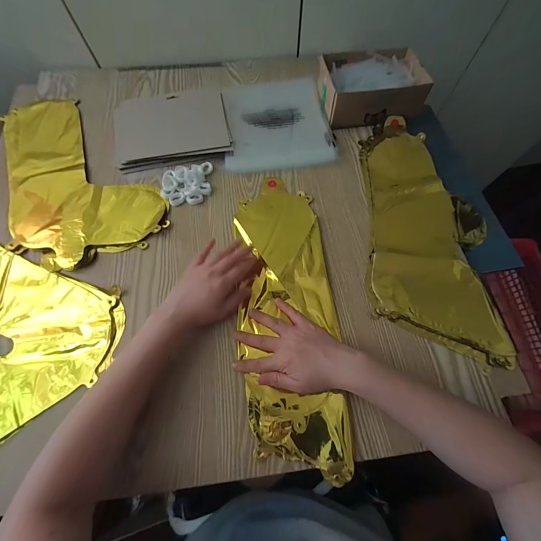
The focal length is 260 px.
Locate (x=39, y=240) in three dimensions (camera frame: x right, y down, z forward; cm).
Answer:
(-37.0, -4.7, 41.8)

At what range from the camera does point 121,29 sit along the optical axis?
0.568 metres

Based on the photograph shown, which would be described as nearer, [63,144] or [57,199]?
[57,199]

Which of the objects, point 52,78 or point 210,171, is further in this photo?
point 52,78

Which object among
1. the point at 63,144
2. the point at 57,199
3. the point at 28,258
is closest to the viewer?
the point at 28,258

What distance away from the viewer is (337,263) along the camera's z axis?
1.351ft

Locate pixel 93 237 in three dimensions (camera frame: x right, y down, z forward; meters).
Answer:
(-0.288, -0.054, 0.426)

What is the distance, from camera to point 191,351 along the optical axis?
1.188ft

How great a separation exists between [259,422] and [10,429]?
0.305m

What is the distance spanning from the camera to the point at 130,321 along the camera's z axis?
37.8 cm

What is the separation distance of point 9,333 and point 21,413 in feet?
0.373

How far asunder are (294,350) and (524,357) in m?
0.842

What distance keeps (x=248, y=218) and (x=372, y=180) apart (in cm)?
23.9

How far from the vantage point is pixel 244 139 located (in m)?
0.512

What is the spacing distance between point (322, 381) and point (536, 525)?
0.207 meters

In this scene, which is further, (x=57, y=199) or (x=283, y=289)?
(x=57, y=199)

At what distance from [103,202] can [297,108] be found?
41.8 centimetres

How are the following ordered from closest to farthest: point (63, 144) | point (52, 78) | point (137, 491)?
1. point (137, 491)
2. point (63, 144)
3. point (52, 78)

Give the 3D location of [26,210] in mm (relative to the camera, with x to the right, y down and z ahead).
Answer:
(-420, -104, 449)

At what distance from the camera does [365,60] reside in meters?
0.523

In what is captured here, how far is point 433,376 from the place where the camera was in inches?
13.60

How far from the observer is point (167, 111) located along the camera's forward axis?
53.3 centimetres

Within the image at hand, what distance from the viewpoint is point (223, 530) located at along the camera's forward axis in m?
0.376
